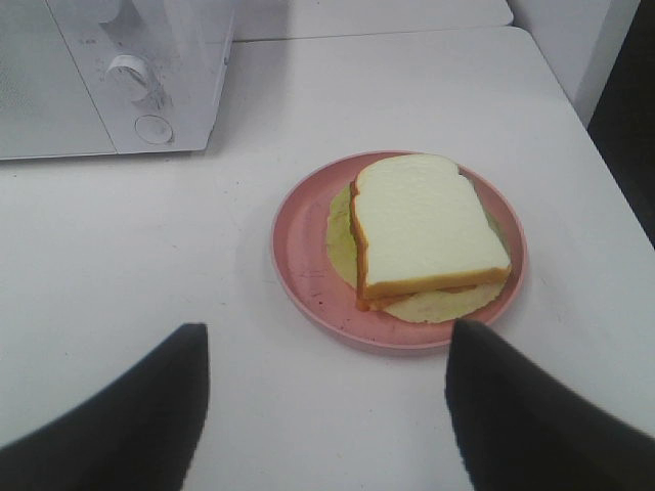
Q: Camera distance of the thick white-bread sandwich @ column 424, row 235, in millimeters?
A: 395mm
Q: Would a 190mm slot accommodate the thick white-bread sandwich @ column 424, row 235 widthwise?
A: Yes
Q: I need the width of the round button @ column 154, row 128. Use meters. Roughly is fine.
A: 0.04m
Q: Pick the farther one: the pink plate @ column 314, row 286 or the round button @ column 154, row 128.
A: The round button
